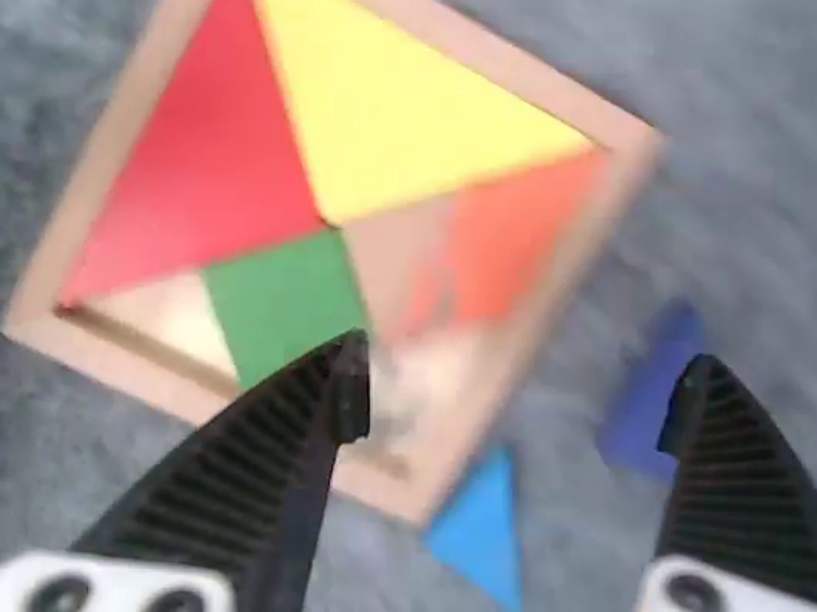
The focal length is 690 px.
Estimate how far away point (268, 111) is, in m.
0.172
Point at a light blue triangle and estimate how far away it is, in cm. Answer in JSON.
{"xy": [475, 523], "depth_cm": 19.0}
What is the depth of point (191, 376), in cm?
18.0
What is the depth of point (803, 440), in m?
0.199
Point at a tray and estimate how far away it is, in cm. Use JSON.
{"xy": [116, 117], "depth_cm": 17.1}
